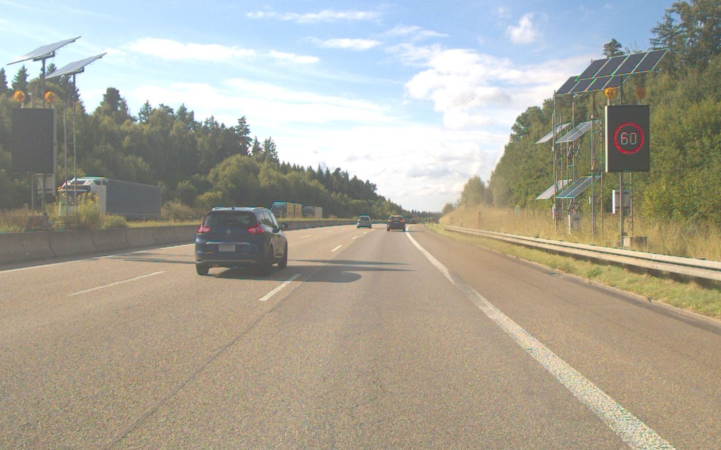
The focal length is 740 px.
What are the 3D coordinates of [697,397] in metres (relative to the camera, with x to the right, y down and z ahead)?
(2.93, 1.44, 6.33)

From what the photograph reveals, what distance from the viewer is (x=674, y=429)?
211 inches

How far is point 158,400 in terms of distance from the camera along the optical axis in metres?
6.16

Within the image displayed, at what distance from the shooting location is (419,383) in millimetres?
6847

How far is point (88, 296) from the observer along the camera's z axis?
44.8 feet

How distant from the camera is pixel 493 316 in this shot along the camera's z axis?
11.5 m

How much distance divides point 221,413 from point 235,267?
10578mm

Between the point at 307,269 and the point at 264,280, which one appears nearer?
the point at 264,280

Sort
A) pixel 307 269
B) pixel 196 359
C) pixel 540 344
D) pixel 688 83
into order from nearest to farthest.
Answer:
pixel 196 359
pixel 540 344
pixel 307 269
pixel 688 83

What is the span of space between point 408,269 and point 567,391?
15211 millimetres

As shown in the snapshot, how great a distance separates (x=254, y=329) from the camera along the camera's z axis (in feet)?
32.8

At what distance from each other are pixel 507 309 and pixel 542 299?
74.4 inches

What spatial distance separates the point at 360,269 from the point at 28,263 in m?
9.68

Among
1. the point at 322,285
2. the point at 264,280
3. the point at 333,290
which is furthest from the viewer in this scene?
the point at 264,280

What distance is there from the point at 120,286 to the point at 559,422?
1187cm

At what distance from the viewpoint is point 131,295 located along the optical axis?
14.0 meters

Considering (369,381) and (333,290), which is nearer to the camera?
(369,381)

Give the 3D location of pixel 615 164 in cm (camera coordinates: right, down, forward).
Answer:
(826, -187, 2357)

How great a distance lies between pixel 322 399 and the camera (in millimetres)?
6248

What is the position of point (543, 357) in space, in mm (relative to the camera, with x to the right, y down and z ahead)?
(2026, 1407, 8140)

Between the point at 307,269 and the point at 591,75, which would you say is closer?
the point at 307,269

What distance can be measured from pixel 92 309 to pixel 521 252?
19628 mm

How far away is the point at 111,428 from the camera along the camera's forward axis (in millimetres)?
5398
